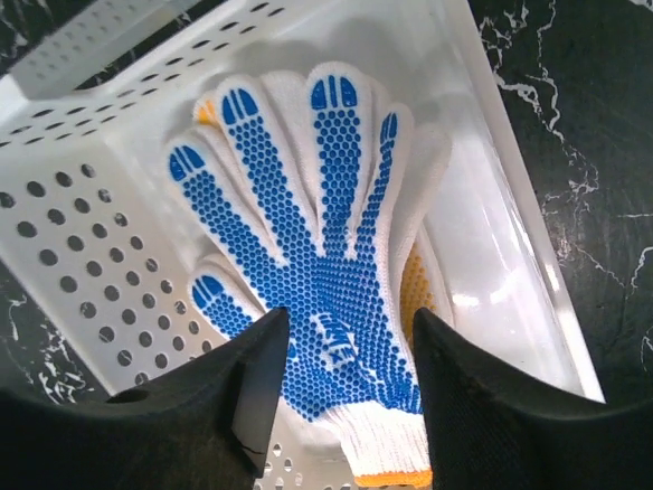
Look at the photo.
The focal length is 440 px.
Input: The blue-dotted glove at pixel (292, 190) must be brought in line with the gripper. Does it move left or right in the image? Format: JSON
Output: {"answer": "right"}
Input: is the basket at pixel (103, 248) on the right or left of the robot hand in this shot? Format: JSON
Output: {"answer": "left"}
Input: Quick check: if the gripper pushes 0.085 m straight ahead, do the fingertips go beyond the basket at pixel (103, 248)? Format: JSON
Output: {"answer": true}
